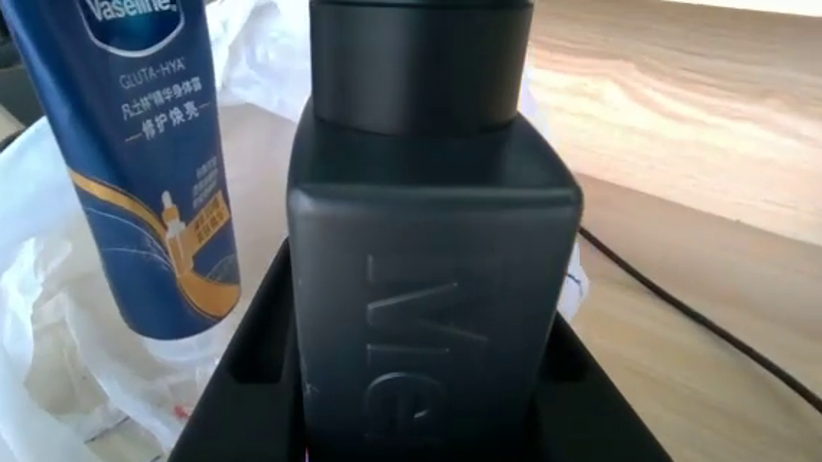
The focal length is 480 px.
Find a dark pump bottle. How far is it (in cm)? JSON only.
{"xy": [436, 194], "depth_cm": 5.3}
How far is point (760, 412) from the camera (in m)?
0.228
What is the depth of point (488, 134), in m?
0.064
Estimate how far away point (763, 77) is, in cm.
32.8
